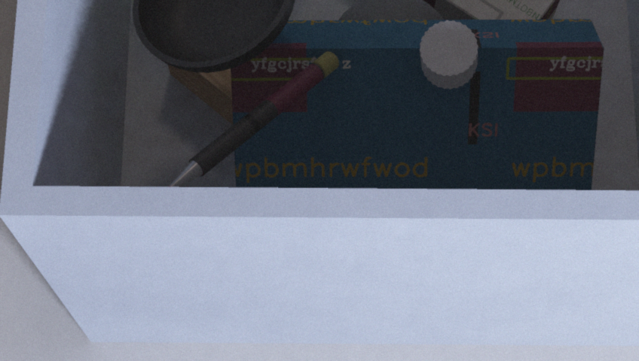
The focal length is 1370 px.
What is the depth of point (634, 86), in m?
0.745
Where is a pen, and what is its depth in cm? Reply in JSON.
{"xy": [257, 119], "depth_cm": 61.0}
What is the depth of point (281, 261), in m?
0.554
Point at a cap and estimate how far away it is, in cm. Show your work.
Location: (448, 54)
Opposite edges: (448, 21), (448, 88)
Span in pixels = 88 - 21 = 67 px
Actual span ~ 3.1 cm
Depth = focal length * actual span / span in pixels = 1370 * 3.1 / 67 = 63.4 cm
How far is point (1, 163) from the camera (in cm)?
73.6
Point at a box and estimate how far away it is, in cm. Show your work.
Location: (420, 121)
Opposite edges: (232, 104), (598, 104)
Span in pixels = 598 - 232 = 366 px
Actual span ~ 17.5 cm
Depth = focal length * actual span / span in pixels = 1370 * 17.5 / 366 = 65.5 cm
